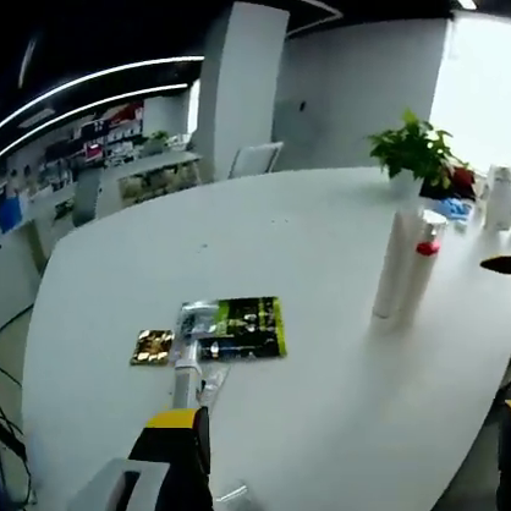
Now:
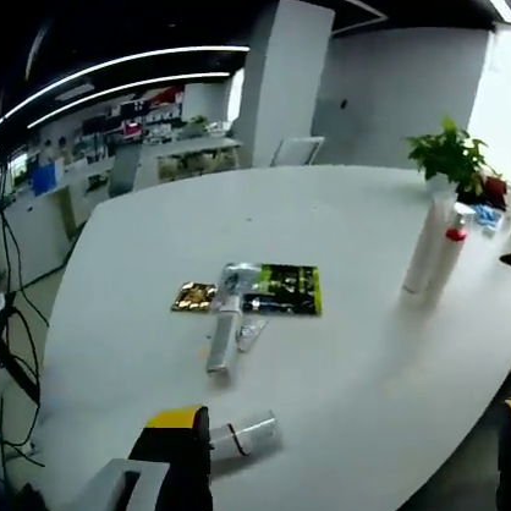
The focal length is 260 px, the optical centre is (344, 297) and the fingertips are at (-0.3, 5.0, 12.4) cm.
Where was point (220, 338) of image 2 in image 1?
[179, 398]
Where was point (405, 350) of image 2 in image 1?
[382, 383]
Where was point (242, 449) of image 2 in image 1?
out of view
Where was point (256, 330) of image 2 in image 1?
[218, 381]
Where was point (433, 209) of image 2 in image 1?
[399, 221]
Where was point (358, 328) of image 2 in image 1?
[328, 366]
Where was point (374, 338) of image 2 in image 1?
[347, 375]
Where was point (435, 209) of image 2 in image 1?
[402, 221]
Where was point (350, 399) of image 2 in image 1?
[327, 450]
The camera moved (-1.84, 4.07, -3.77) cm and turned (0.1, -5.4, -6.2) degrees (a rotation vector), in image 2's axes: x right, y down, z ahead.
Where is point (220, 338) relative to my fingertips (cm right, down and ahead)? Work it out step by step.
In image 1: (179, 398)
Lens distortion: too large to triangulate
Estimated depth ≈ 25.6 cm
Right of the camera ≈ -13.5 cm
Down from the camera ≈ 4.3 cm
Offset = (right, down, depth) - fingertips = (-13.5, 4.3, 25.6) - (-0.3, 5.0, 12.4) = (-13.2, -0.7, 13.2) cm
Between the fingers? no
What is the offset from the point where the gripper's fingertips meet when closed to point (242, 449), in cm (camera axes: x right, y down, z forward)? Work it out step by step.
In image 1: out of view, so can't triangulate
Estimated depth ≈ 17.8 cm
Right of the camera ≈ -8.6 cm
Down from the camera ≈ 12.7 cm
Offset = (right, down, depth) - fingertips = (-8.6, 12.7, 17.8) - (-0.3, 5.0, 12.4) = (-8.3, 7.7, 5.4) cm
Between the fingers? no
